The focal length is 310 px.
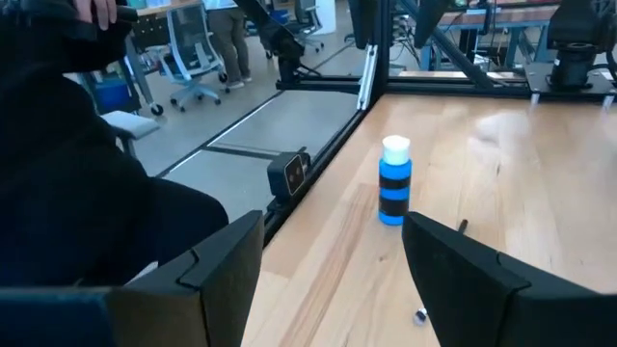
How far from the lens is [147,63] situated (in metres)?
3.540

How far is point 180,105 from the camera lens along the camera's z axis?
11.518 feet

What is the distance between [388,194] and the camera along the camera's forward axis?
338 mm

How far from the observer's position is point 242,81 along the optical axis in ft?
12.623

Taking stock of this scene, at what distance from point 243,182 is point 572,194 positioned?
1.822 m

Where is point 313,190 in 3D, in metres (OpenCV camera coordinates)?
(0.010, 0.026, 0.438)

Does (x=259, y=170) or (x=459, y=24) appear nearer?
(x=459, y=24)

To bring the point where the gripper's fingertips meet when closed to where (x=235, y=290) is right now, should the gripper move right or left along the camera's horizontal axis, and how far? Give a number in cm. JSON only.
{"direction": "left", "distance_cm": 2.8}

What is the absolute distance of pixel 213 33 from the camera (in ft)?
11.337

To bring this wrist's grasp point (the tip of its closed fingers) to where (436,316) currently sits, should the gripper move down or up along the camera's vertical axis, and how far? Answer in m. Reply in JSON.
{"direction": "down", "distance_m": 0.021}

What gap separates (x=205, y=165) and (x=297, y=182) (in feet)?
6.659

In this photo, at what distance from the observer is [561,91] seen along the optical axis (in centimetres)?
57.9

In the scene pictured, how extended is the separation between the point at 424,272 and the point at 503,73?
0.795 meters

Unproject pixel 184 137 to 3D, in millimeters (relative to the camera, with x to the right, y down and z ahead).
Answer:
(-1097, -308, 2816)

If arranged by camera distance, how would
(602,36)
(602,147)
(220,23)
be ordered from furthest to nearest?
(220,23), (602,36), (602,147)

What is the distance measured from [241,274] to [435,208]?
0.339 metres

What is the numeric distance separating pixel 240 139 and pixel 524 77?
2.211 metres

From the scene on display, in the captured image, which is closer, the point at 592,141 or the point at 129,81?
the point at 592,141

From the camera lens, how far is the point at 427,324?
25.5 centimetres

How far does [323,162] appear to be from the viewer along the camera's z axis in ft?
1.626

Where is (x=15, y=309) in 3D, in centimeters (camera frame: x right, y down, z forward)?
(-3.2, 1.5, 3.4)

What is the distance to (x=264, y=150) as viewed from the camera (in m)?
2.393

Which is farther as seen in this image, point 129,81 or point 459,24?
point 129,81

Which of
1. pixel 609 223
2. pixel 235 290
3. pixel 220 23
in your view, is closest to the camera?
pixel 235 290

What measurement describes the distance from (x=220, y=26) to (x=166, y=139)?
4.795 ft

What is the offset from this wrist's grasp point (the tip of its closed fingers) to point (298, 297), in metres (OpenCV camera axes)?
(-0.018, 0.099, 0.183)

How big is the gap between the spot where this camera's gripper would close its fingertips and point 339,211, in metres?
0.286
